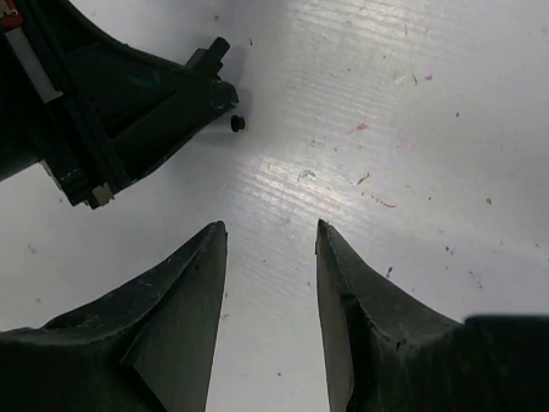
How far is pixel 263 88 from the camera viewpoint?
0.869 ft

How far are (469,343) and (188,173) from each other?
10.56 inches

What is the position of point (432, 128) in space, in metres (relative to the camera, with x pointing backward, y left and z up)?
(-0.234, -0.079, 0.039)

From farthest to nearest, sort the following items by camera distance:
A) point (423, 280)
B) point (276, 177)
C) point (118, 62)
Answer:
point (276, 177) → point (423, 280) → point (118, 62)

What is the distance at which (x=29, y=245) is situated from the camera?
36.2cm

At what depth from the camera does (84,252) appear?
13.46 inches

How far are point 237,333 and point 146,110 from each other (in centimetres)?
15.3

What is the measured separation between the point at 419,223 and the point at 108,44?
0.17 m

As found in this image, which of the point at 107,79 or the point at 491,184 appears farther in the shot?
the point at 491,184

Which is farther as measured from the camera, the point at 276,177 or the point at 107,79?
the point at 276,177

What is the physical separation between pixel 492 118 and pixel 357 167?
7.0 cm

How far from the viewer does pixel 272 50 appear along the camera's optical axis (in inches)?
10.17

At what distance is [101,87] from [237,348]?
18.1 cm

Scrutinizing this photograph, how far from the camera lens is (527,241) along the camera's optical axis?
0.750 ft

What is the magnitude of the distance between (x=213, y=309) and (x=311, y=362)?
0.17 m

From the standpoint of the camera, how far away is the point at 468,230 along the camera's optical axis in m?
0.24

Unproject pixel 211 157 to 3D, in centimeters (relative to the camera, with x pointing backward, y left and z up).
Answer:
(-28.7, 3.8, 2.9)

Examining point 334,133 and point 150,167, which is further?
point 334,133

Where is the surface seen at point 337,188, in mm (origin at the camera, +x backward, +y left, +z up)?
(-260, -34, 10)

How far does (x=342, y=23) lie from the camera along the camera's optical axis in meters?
0.24

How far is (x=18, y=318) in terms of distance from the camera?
1.256 ft

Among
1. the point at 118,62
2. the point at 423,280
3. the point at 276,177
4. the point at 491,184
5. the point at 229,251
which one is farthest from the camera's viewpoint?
the point at 229,251

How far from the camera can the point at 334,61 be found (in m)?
0.25
